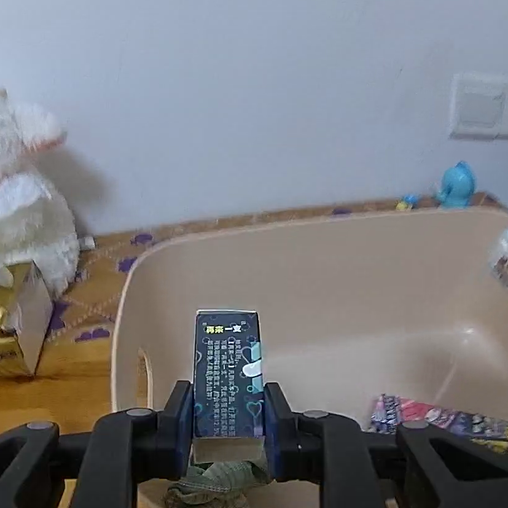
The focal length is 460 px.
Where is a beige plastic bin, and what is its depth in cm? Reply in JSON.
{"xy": [351, 263], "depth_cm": 33.3}
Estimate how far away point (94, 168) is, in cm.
52.1
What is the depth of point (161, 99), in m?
0.489
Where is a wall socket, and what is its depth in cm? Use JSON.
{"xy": [492, 107], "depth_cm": 55.2}
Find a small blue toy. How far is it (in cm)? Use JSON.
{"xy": [456, 187], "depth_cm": 53.4}
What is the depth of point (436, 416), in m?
0.277
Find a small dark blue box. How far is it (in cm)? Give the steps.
Location: (228, 368)
Edges: (193, 374), (261, 374)
Span in the image = 261 - 193 = 68 px
True span: about 2.2 cm
Depth = focal length * true span / span in the image = 460 * 2.2 / 68 = 14.9 cm
